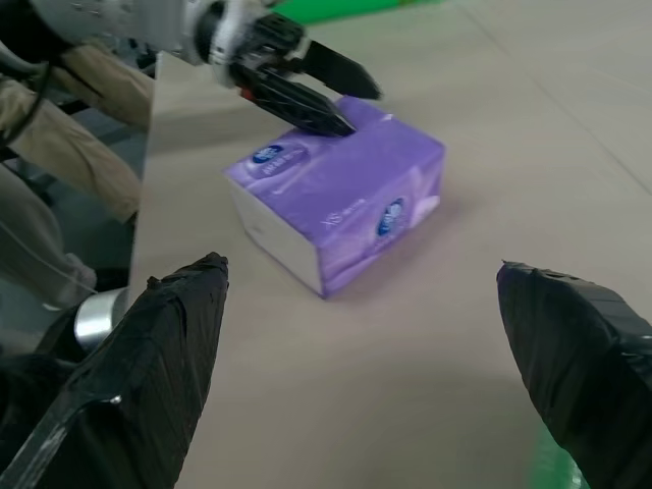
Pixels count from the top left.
Q: Is it the case that pixel <571, 293> lies farther from the camera than pixel <417, 217>?
A: nope
Q: Pixel <265, 247> further away than pixel <180, 423>?
A: yep
Q: Pixel <164, 143> and pixel <286, 85>: which is further from the camera?
A: pixel <164, 143>
Q: Is the separation between pixel <287, 191> and the camera under 120 millimeters?
A: nope
Q: Give an estimate of the distance between pixel <164, 143> and pixel <265, 247>.
A: about 168 millimeters
Q: Distance from pixel <286, 85> to pixel <287, 191>?
A: about 78 millimeters
